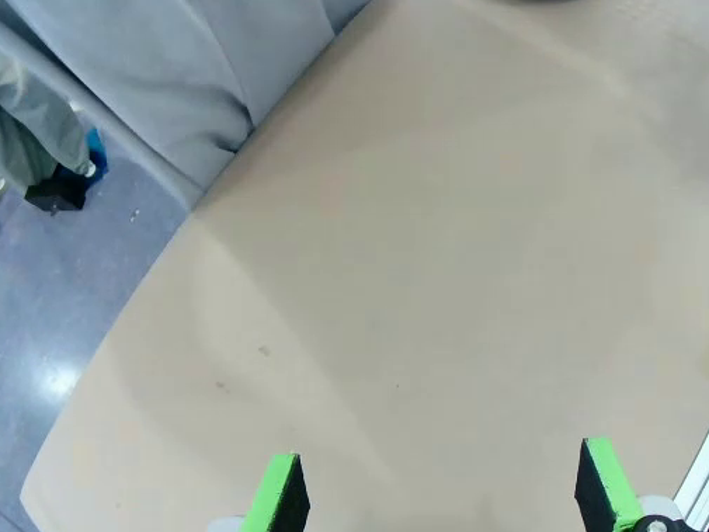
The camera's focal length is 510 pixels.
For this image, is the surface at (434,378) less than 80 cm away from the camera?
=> yes
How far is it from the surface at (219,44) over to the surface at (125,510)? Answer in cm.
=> 51.4 cm
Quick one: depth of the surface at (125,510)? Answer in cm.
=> 47.2 cm
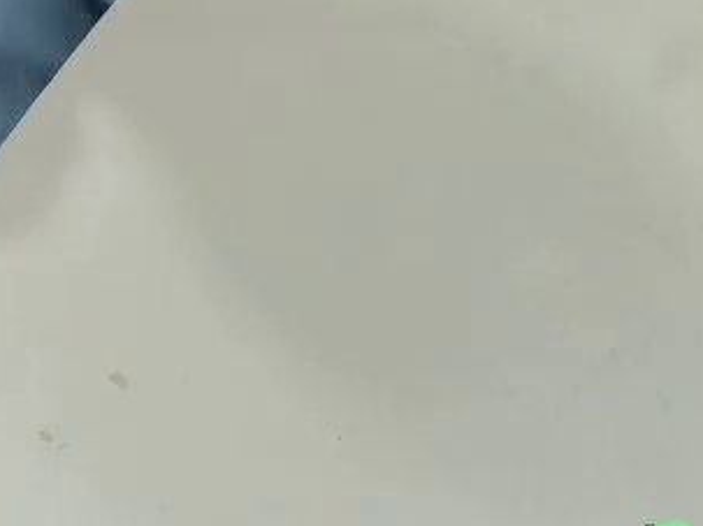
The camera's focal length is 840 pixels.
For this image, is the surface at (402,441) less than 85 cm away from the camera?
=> yes
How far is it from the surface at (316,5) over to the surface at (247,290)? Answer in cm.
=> 20.5 cm
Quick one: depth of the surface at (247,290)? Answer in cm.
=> 49.4 cm
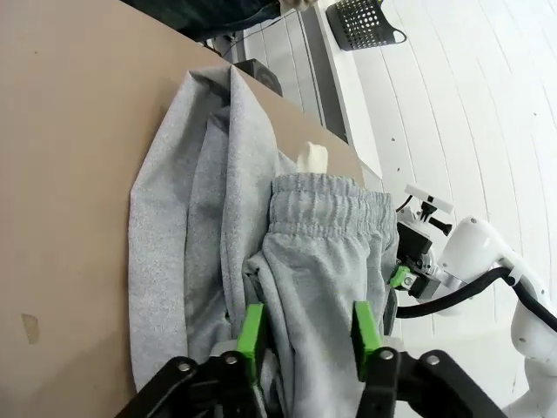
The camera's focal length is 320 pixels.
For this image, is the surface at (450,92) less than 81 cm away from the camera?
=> no
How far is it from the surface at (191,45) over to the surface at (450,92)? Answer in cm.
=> 178.7 cm
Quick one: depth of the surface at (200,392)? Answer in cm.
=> 8.9 cm
